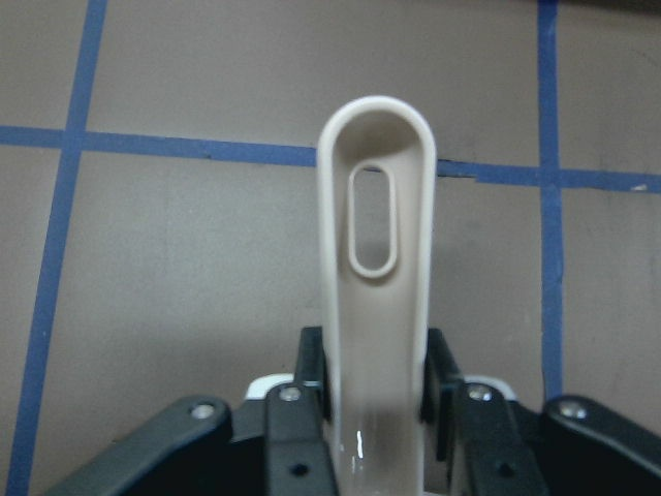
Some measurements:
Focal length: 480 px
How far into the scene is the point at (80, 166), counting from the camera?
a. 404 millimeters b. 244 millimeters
b. 244 millimeters
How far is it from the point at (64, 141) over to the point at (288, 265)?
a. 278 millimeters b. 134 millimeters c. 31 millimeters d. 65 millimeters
b. 134 millimeters
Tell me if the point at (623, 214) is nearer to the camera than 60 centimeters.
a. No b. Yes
b. Yes
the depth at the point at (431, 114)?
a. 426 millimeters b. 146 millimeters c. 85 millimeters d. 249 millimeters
d. 249 millimeters
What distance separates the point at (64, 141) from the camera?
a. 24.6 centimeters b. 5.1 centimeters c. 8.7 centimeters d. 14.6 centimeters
a. 24.6 centimeters
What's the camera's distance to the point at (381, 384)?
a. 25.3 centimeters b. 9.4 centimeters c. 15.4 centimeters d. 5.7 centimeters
c. 15.4 centimeters
